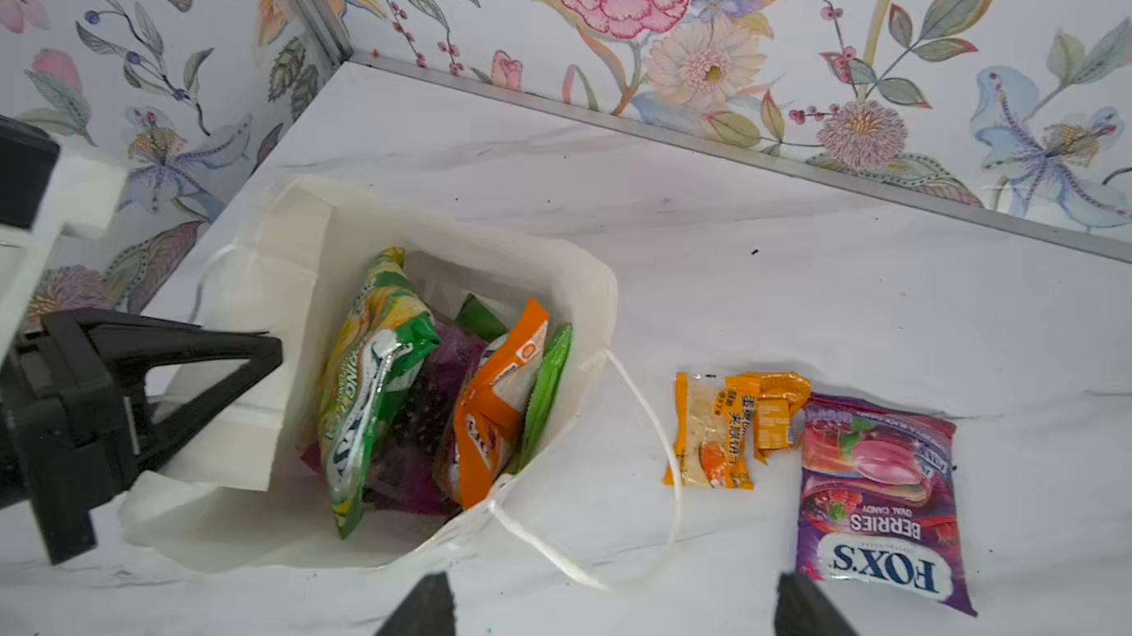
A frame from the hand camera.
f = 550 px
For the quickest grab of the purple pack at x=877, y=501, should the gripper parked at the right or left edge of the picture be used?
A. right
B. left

A

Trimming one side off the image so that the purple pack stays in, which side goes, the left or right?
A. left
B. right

A

